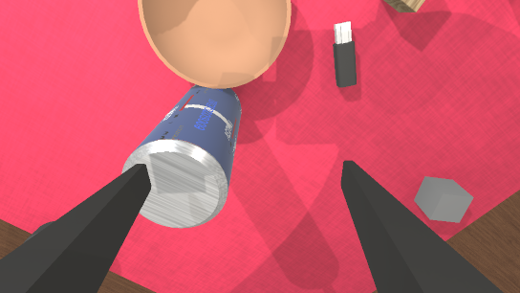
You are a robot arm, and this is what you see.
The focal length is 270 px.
Operator: What would it take, sideways and vertically, for the arm to point at the plug?
A. left: 73 mm, down: 23 mm
B. left: 73 mm, up: 23 mm
C. right: 73 mm, up: 23 mm
D. right: 73 mm, down: 23 mm
Robot: C
Operator: Gripper pointing at the bowl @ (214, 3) with under 36 mm of offset from its axis?
A. No
B. Yes
Robot: A
Operator: In the wrist-mounted camera's picture, how far above or below the tool's aim does the cube @ (443, 199) appear?
A. up: 107 mm
B. down: 107 mm
Robot: B
Operator: If the end effector travels 300 mm straight along where it's pointed, does it stop short of the plug?
A. No
B. Yes
Robot: A
Operator: Which sits nearest the claw tips: the can or the spot at pixel (106, 127)?
A. the spot at pixel (106, 127)
B. the can
Robot: B
